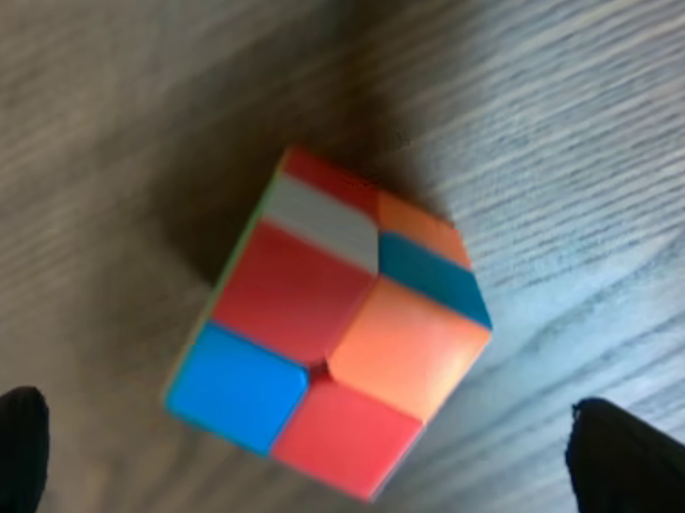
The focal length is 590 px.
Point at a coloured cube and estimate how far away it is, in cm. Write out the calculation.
Position in the image: (333, 351)
Edge pixels: (223, 275), (453, 389)
Span in the image = √((453 − 223)² + (389 − 275)²) = 257 px
Actual span ≈ 4.9 cm
Distance = focal length × actual span / span in the image = 590 × 4.9 / 257 = 11.2 cm
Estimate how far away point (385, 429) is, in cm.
11.7
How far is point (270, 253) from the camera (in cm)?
10.7
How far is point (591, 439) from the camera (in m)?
0.09
